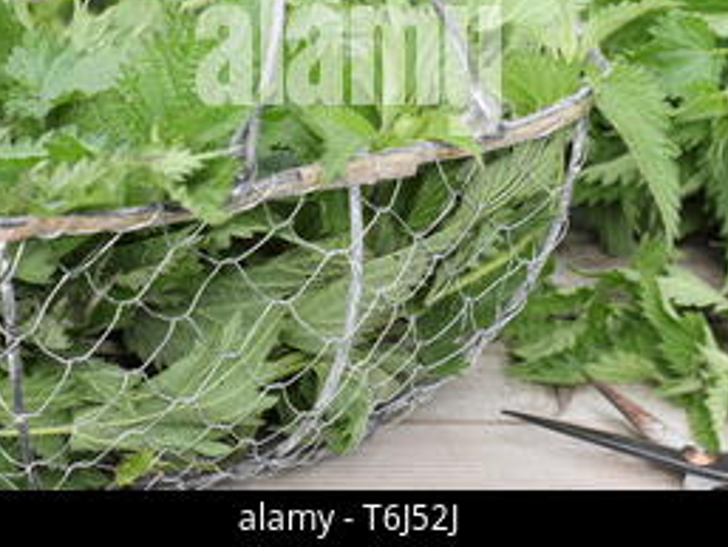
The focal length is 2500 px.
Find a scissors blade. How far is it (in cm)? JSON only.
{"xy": [621, 443], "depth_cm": 86.7}
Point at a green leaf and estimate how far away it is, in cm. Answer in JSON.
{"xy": [644, 134], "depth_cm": 84.6}
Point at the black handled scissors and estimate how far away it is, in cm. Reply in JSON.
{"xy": [720, 463], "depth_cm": 85.4}
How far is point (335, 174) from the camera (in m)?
0.749
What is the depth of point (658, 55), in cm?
97.2
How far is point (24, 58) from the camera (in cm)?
82.1
